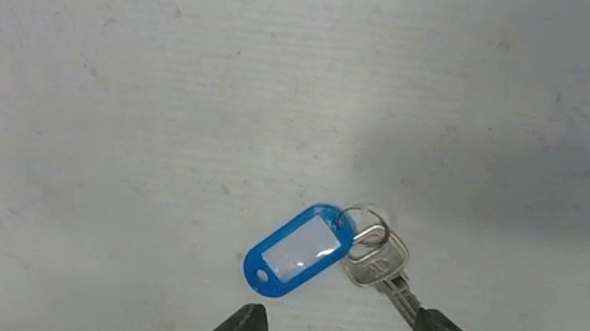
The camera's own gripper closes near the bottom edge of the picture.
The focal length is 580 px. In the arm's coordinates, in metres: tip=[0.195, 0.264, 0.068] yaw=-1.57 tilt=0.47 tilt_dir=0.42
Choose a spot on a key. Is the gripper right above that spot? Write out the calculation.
Key: at (380, 264)
Going straight down, the gripper lands at: (379, 221)
Offset right in the picture ≈ 0.001 m
Offset up in the picture ≈ -0.017 m
Picture right, in the arm's axes = (cos(yaw), sin(yaw)) = (cos(-1.57), sin(-1.57)) = (0.001, -1.000)
Picture up, in the arm's axes = (-sin(yaw), cos(yaw)) = (1.000, 0.001)
Move = offset right * picture right + offset up * picture up = 0.001 * (0.001, -1.000) + (-0.017) * (1.000, 0.001) = (-0.017, -0.001) m
New position = tip + move = (0.195, 0.264) + (-0.017, -0.001) = (0.178, 0.263) m
Distance to move = sqrt((-0.017)^2 + (-0.001)^2) = 0.017 m
Lined up (within 0.02 m)? 0.017 < 0.02, so yes
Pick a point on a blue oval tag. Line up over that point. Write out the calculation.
Blue oval tag: at (303, 249)
Going straight down, the gripper lands at: (379, 221)
Offset right in the picture ≈ -0.029 m
Offset up in the picture ≈ -0.014 m
Picture right, in the arm's axes = (cos(yaw), sin(yaw)) = (cos(-1.57), sin(-1.57)) = (0.001, -1.000)
Picture up, in the arm's axes = (-sin(yaw), cos(yaw)) = (1.000, 0.001)
Move = offset right * picture right + offset up * picture up = -0.029 * (0.001, -1.000) + (-0.014) * (1.000, 0.001) = (-0.014, 0.029) m
New position = tip + move = (0.195, 0.264) + (-0.014, 0.029) = (0.181, 0.293) m
Distance to move = sqrt((-0.014)^2 + 0.029^2) = 0.032 m
Lined up already (within 0.02 m)? 0.032 >= 0.02, so no
